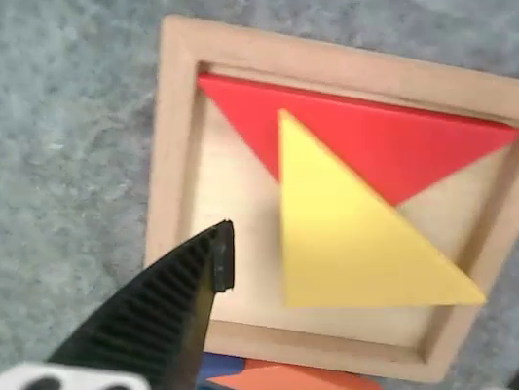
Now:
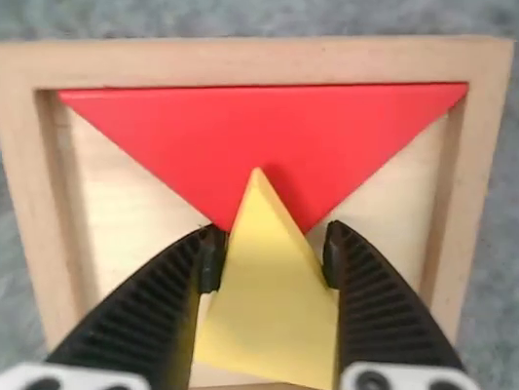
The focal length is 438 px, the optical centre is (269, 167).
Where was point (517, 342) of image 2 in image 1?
[472, 370]
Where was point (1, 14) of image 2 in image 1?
out of view
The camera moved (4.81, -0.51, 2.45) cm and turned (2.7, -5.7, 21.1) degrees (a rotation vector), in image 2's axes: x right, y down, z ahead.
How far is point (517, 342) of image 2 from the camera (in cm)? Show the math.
Match in image 1: (472, 370)
Lens distortion: small
Corrected for the turn = (472, 370) rotated by (-2.7, 5.7, -21.1) degrees = (602, 306)
Shift in x = 602 - 517 = 85 px
Pixels from centre = 602 - 269 = 333 px
Depth = (focal length · move right - pixels from centre · move ahead) / shift = (438 · 4.81 - 333 · 2.45) / 85 = (2106.78 - 815.85) / 85 = 1290.93 / 85 = 15.2 cm
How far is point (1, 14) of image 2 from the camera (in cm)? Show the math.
Match in image 1: out of view, so can't triangulate
Estimated depth ≈ 9.9 cm
